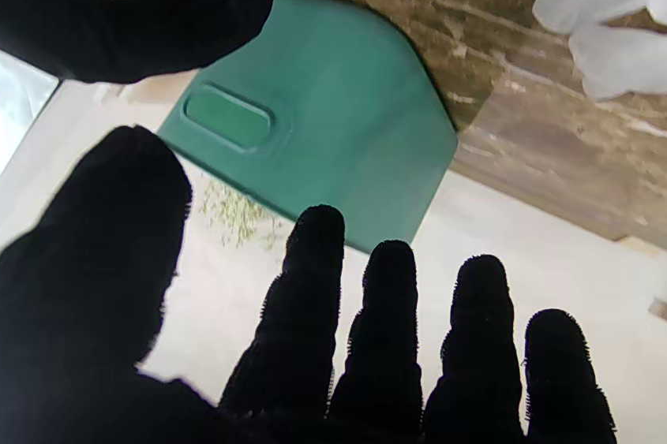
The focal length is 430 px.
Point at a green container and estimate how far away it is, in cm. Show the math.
Location: (309, 118)
Endpoints: (271, 208), (383, 19)
Size in pixels = √((383 - 271)² + (208 - 19)²) = 220 px
Real size ≈ 14.3 cm
Distance = focal length × real size / size in pixels = 430 × 14.3 / 220 = 27.9 cm
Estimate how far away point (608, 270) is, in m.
0.53
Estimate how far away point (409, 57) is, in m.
0.30
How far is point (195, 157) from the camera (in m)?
0.28
